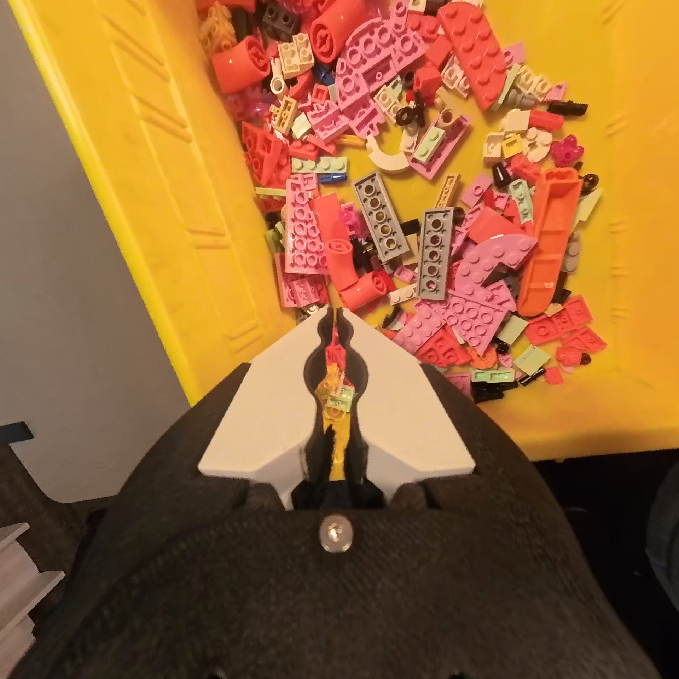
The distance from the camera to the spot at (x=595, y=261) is 15.7 cm.
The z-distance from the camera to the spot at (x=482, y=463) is 6.6 cm.
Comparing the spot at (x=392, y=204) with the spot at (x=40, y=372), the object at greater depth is the spot at (x=40, y=372).
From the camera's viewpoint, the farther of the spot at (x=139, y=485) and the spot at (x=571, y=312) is the spot at (x=571, y=312).
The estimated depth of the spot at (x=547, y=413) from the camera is 15.6 cm.
